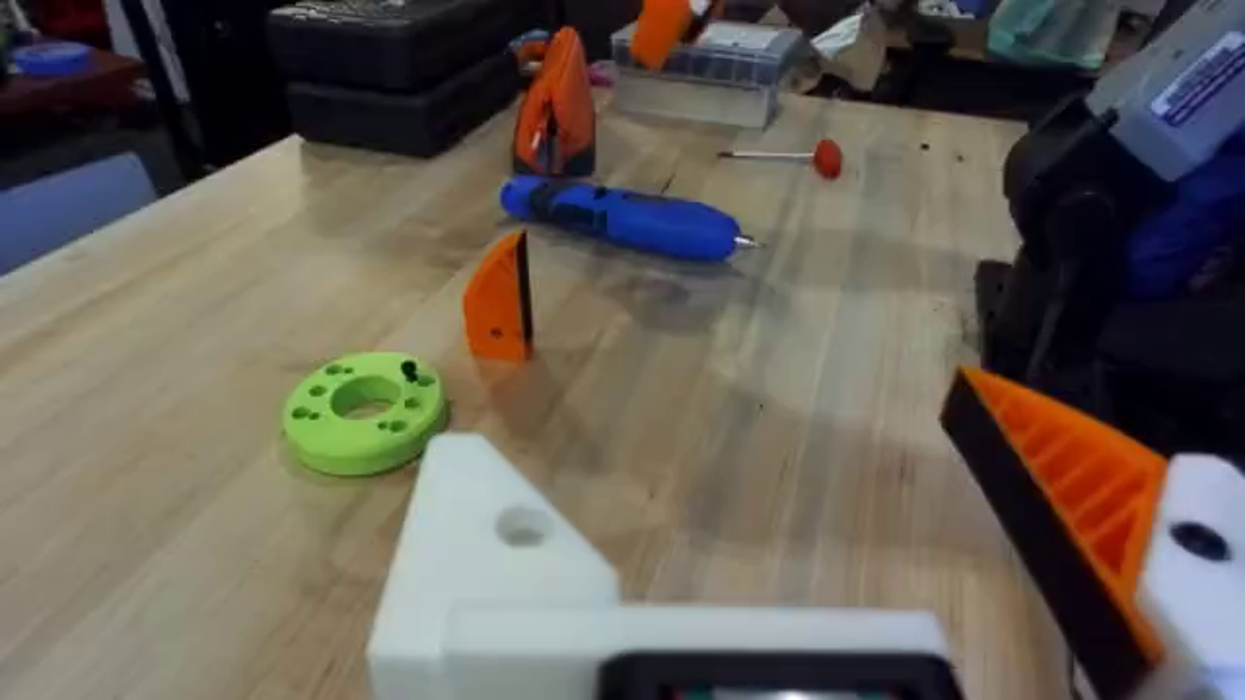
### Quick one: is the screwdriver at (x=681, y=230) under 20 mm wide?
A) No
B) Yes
A) No

